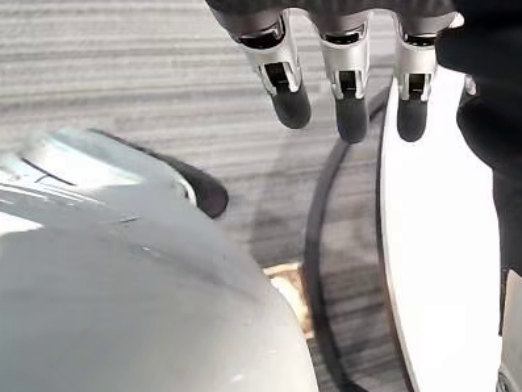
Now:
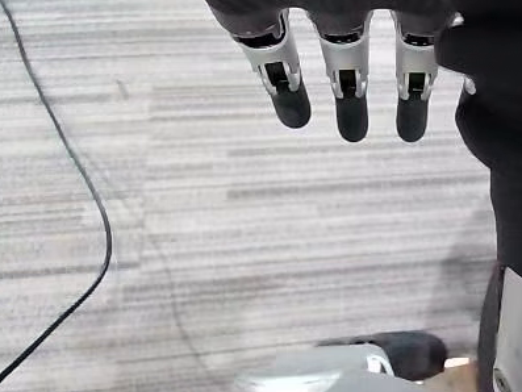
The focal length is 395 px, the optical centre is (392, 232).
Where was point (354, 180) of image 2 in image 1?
[159, 90]
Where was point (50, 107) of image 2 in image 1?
out of view
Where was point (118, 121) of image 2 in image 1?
out of view
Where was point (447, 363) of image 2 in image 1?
[277, 272]
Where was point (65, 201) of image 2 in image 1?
out of view
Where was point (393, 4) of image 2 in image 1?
on the gripper
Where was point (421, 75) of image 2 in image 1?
on the gripper
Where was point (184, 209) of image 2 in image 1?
out of view
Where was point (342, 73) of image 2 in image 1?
on the gripper
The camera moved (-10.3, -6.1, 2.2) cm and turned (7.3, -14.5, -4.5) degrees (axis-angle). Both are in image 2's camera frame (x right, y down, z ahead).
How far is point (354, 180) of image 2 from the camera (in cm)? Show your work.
Match in image 1: (159, 90)
Lens distortion: small
Without the rotation = (159, 90) rotated by (-7.3, 14.5, 4.5) degrees = (292, 144)
Shift in x = 292 - 354 = -62 px
Pixels from centre = 292 - 392 = -100 px
Depth = (focal length * move right - pixels from centre * move ahead) / shift = (395 * (-10.3) - (-100) * 2.2) / (-62) = (-4068.5 - (-220)) / (-62) = -3848.5 / (-62) = 62.1 cm
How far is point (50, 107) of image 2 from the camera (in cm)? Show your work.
Match in image 1: out of view, so can't triangulate
Estimated depth ≈ 60.2 cm
